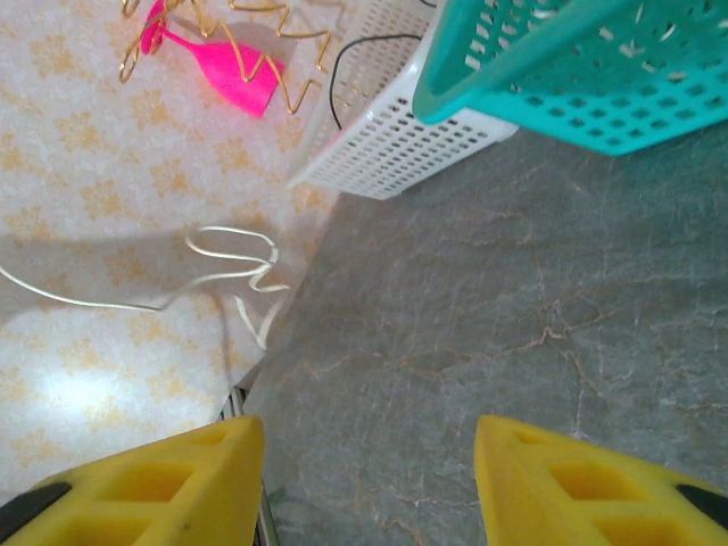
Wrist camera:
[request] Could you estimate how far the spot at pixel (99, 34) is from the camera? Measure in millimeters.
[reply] 577 mm
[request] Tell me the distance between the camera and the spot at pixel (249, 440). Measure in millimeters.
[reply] 83 mm
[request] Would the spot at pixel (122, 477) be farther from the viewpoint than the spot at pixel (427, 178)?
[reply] no
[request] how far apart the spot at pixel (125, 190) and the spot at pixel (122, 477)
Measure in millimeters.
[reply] 640 mm
